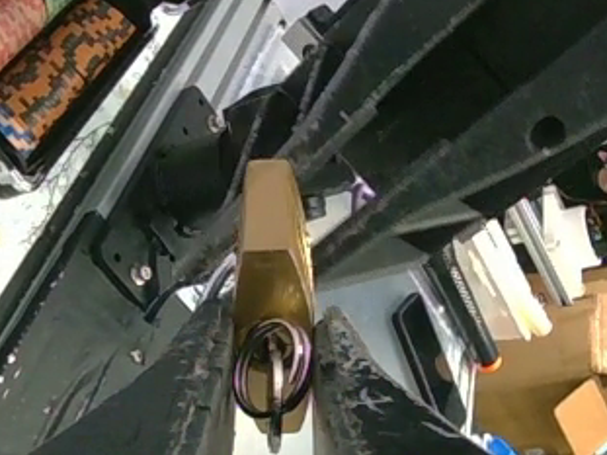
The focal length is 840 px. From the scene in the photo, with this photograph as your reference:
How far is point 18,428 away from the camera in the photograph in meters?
0.451

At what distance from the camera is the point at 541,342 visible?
3.316 m

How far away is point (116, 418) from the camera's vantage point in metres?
0.090

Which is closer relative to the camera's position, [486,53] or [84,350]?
[486,53]

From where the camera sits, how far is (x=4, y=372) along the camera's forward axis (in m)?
0.452

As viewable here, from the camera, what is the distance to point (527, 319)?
1.116 metres

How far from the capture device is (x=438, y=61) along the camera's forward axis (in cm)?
19.9

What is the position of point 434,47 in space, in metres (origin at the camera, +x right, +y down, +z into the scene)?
(0.030, -0.041, 0.191)

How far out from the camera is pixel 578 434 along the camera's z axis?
325.4 cm

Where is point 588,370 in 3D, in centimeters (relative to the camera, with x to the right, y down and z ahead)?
(104.9, 52.4, 313.1)

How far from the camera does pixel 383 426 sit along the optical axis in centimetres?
8.8

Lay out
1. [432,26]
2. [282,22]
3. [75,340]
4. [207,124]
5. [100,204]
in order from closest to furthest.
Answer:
[432,26] → [75,340] → [100,204] → [207,124] → [282,22]

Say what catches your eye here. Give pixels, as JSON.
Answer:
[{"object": "small dark ring", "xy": [272, 368]}]

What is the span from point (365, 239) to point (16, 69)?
1.151ft

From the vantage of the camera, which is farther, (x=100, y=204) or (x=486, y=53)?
(x=100, y=204)

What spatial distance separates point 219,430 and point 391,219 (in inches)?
3.79

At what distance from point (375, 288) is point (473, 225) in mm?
662

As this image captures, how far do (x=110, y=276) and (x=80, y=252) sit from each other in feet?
0.088
